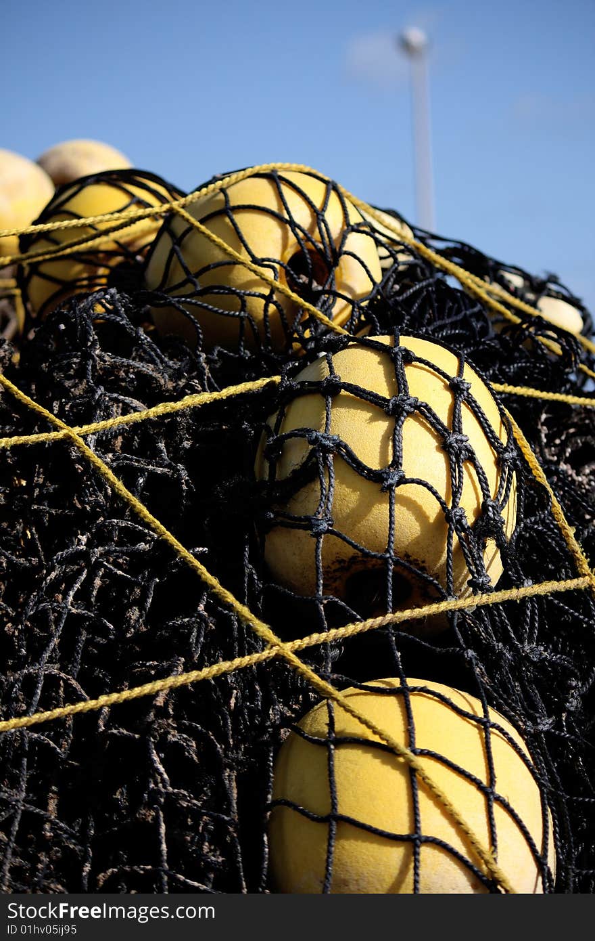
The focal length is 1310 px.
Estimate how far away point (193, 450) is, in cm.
112.6
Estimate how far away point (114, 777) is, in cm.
97.8
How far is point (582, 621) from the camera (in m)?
1.105
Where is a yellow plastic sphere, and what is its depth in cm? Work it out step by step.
Position in the image: (393, 797)
Opposite edges: (274, 800), (539, 797)
Apparent span = sqrt((539 - 274)^2 + (800 - 797)^2) = 265 px
Actual span ≈ 19.0 cm
Depth = focal length * actual span / apparent span = 1310 * 19.0 / 265 = 93.9 cm
